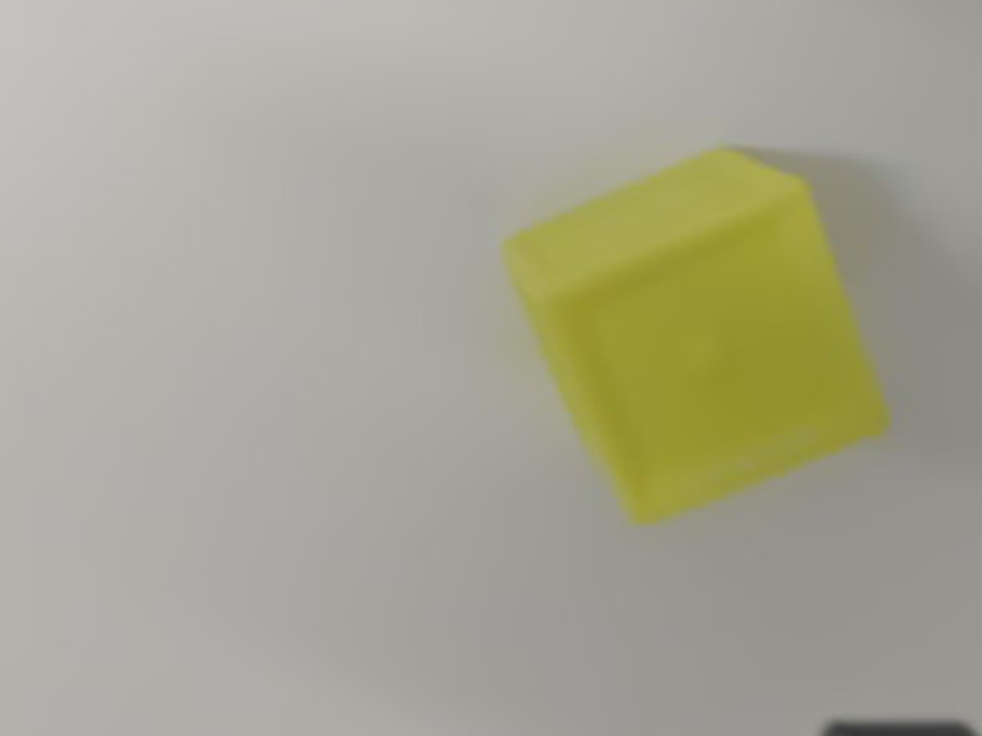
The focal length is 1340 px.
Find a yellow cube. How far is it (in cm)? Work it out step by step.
Position in the image: (692, 319)
Endpoints: (640, 183), (761, 477)
Span in pixels = √((761 - 640)² + (477 - 183)²) = 318 px
Physical span ≈ 6.9 cm
Distance from the camera = focal length · physical span / span in pixels = 1340 · 6.9 / 318 = 29.1 cm
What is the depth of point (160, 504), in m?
0.332
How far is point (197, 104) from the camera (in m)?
0.303
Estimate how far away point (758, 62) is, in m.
0.296
